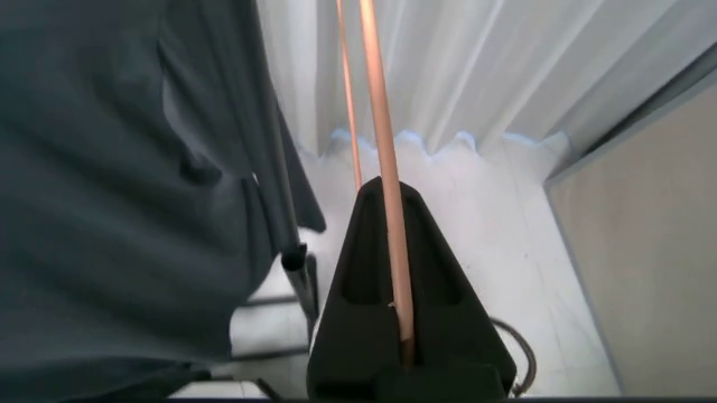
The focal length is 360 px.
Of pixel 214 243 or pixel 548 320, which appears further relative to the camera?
pixel 548 320

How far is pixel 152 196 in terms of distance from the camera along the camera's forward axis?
321 mm

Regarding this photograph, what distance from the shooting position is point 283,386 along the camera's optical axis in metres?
0.992

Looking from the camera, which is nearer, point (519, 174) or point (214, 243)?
point (214, 243)

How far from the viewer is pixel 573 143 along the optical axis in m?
1.390

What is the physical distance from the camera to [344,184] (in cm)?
124.0

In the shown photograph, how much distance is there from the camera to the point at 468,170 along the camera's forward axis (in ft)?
4.324

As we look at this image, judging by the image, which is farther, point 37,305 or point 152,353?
point 152,353

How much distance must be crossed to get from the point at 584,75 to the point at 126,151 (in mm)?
1203

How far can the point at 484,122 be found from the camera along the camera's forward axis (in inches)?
48.35

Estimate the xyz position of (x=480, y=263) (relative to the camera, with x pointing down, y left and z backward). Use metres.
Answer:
(0.203, -0.407, -1.185)

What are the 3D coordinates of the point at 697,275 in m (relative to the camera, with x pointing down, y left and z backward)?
(0.180, -0.832, -0.864)

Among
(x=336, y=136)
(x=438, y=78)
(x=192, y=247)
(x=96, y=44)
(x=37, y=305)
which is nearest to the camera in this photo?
(x=96, y=44)

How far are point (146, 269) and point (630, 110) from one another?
1394mm

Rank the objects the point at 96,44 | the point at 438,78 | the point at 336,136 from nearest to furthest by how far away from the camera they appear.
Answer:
the point at 96,44, the point at 438,78, the point at 336,136

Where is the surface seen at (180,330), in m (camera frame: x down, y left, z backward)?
(0.181, 0.246, -0.502)

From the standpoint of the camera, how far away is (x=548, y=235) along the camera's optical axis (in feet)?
4.102

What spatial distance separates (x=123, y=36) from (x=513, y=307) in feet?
3.939

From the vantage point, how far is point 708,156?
834mm

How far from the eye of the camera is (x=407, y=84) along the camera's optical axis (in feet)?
3.398

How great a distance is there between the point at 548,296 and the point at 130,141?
4.078 feet

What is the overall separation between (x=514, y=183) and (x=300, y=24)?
3.114 feet

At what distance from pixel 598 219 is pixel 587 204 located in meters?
0.063
